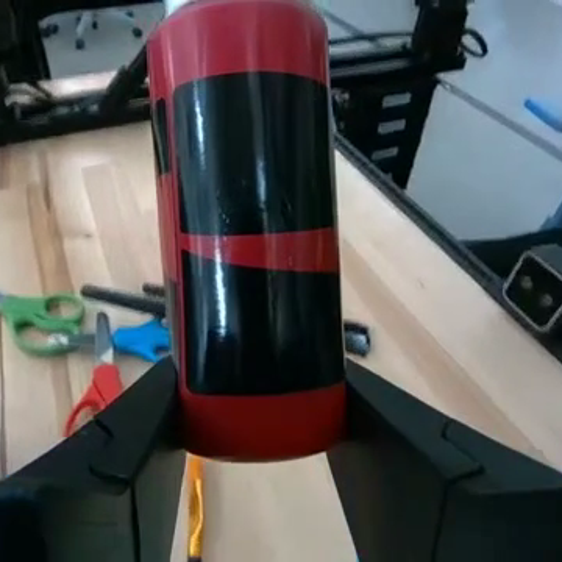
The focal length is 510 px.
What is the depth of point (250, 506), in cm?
27.6
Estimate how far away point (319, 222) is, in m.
0.085
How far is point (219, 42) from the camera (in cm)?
8.2
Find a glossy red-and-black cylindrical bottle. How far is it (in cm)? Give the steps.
Position in the image: (244, 234)
Edge pixels: (160, 235), (336, 225)
Span in the image = √((336 - 160)² + (235 - 225)²) = 176 px
Actual span ≈ 3.1 cm
Depth = focal length · actual span / span in the image = 510 · 3.1 / 176 = 9.0 cm
